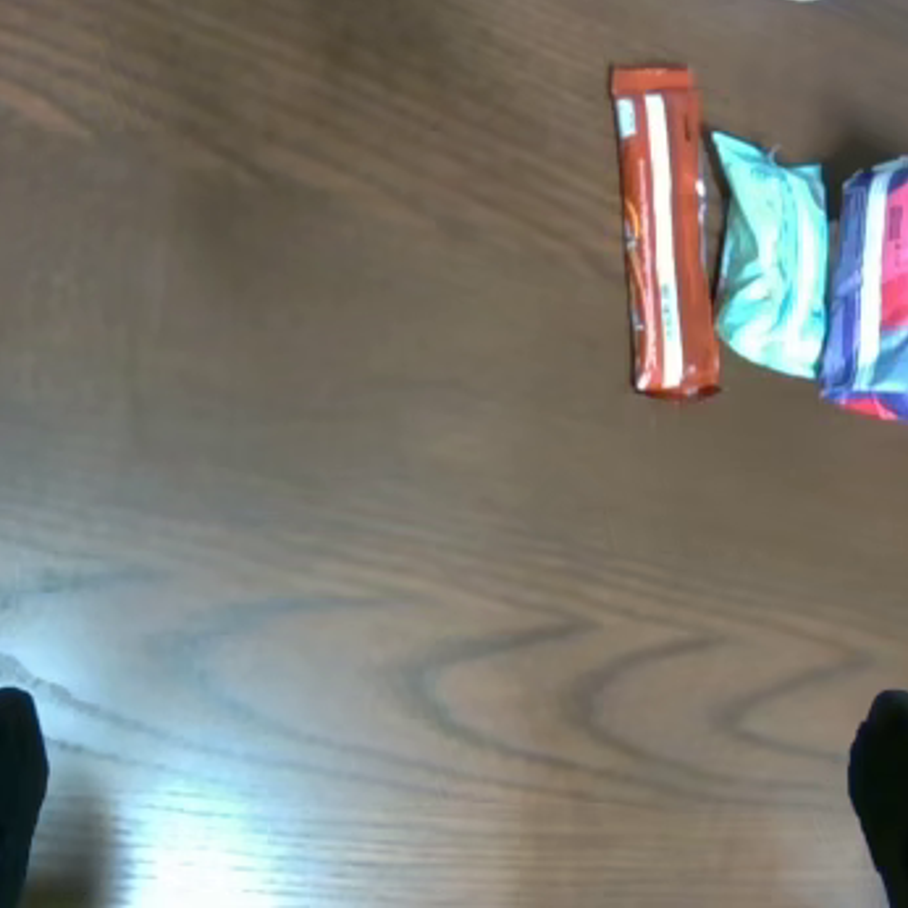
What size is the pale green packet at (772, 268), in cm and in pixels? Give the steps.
Actual span ~ 11.4 cm
Edges: (769, 157), (775, 369)
Span in the image = sqrt((775 - 769)**2 + (369 - 157)**2) = 212 px
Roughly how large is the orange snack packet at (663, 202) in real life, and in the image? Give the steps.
Actual span ~ 17.7 cm
Edges: (653, 66), (678, 398)
Span in the image = sqrt((678 - 653)**2 + (398 - 66)**2) = 333 px
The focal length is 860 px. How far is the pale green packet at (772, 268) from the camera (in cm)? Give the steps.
Distance from the camera = focal length * actual span / span in the image = 860 * 11.4 / 212 = 46.2 cm
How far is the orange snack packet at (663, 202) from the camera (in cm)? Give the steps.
Distance from the camera = focal length * actual span / span in the image = 860 * 17.7 / 333 = 45.7 cm
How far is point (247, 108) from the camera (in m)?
0.393
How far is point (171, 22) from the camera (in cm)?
38.1
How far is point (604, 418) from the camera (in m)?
0.453
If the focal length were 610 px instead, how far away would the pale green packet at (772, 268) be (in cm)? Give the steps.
Distance from the camera = focal length * actual span / span in the image = 610 * 11.4 / 212 = 32.8 cm
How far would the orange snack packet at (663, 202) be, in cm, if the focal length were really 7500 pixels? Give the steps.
Distance from the camera = focal length * actual span / span in the image = 7500 * 17.7 / 333 = 398.6 cm
